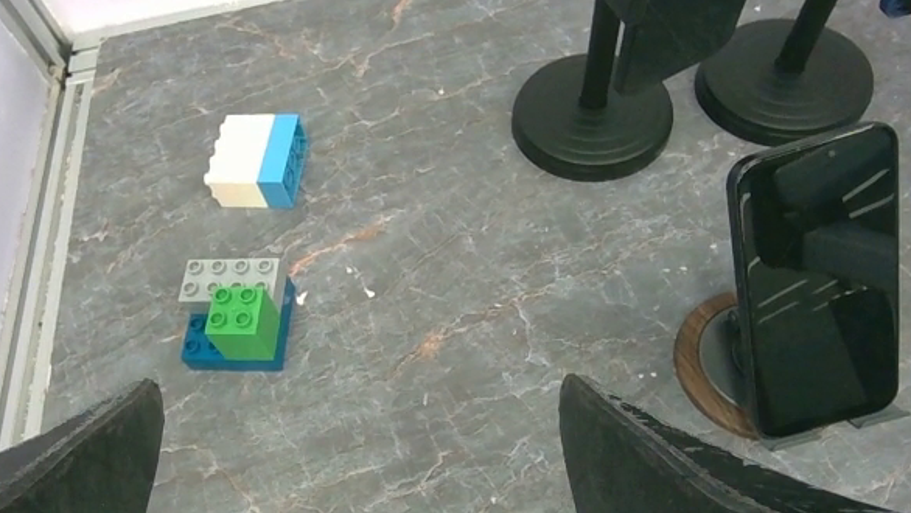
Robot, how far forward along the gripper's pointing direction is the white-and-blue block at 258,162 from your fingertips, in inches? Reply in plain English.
The remaining forward travel before the fingers are even with the white-and-blue block at 258,162 is 12.3 in.
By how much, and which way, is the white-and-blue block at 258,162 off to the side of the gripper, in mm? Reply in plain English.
The off-center distance of the white-and-blue block at 258,162 from the gripper centerline is 78 mm left.
